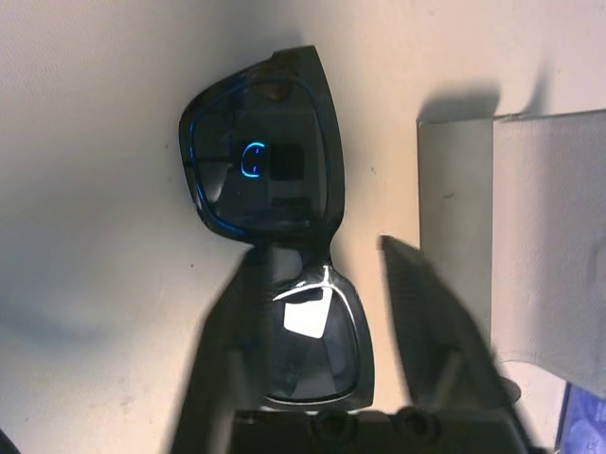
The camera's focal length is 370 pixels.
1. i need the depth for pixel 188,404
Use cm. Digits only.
7.0
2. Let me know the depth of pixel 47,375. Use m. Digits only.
0.126
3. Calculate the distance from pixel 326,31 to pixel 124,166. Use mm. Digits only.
94
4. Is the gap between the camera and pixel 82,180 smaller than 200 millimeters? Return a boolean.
True
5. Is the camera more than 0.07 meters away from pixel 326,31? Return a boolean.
True
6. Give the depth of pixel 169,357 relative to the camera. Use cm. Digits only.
14.3
